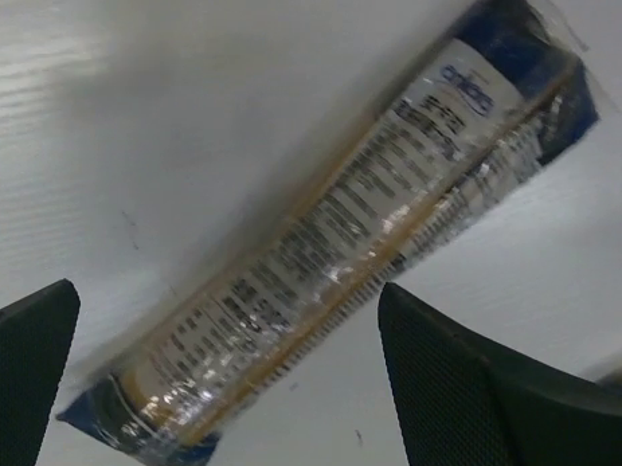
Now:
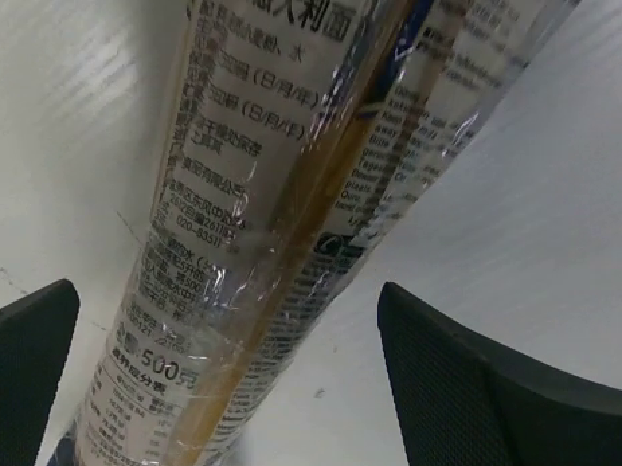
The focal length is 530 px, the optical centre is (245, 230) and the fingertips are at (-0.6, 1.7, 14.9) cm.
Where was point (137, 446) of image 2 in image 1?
[209, 378]
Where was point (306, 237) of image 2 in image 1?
[387, 254]
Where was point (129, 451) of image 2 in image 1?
[198, 383]
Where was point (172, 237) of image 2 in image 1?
[319, 230]
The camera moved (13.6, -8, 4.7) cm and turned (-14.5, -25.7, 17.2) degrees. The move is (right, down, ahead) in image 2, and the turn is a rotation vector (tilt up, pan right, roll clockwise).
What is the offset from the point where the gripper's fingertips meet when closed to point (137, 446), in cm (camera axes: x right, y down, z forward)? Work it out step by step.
In image 1: (209, 378)
Lens distortion: small
With the camera's turn undone = (209, 378) rotated by (14.5, 25.7, -17.2) degrees = (480, 213)
Shift in x = 480 - 137 = 343 px
Pixels from centre = 480 - 245 = 235 px
Depth = (focal length × move right - pixels from centre × move ahead) / shift = (530 × 13.6 - 235 × 4.7) / 343 = (7208 - 1104.5) / 343 = 6103.5 / 343 = 17.8 cm
Right of the camera = (x - centre x) × depth / focal length = (137 - 245) × 17.8 / 530 = -3.6 cm
Down from the camera = (y - centre y) × depth / focal length = (446 - 230) × 17.8 / 530 = 7.3 cm
Offset = (right, down, depth) - fingertips = (-3.6, 7.3, 17.8) - (-0.6, 1.7, 14.9) = (-3.0, 5.6, 2.9) cm
Would closing now pinch that exact spot? no
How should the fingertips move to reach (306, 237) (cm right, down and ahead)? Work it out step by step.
In image 1: (387, 254)
Lens distortion: small
With the camera's turn undone = (387, 254) rotated by (14.5, 25.7, -17.2) degrees = (687, 4)
Shift in x = 687 - 306 = 381 px
Pixels from centre = 687 - 245 = 442 px
Depth = (focal length × move right - pixels from centre × move ahead) / shift = (530 × 13.6 - 442 × 4.7) / 381 = (7208 - 2077.4) / 381 = 5130.6 / 381 = 13.5 cm
Right of the camera = (x - centre x) × depth / focal length = (306 - 245) × 13.5 / 530 = 1.6 cm
Down from the camera = (y - centre y) × depth / focal length = (237 - 230) × 13.5 / 530 = 0.2 cm
Offset = (right, down, depth) - fingertips = (1.6, 0.2, 13.5) - (-0.6, 1.7, 14.9) = (2.2, -1.5, -1.4) cm
Would closing now pinch that exact spot? no
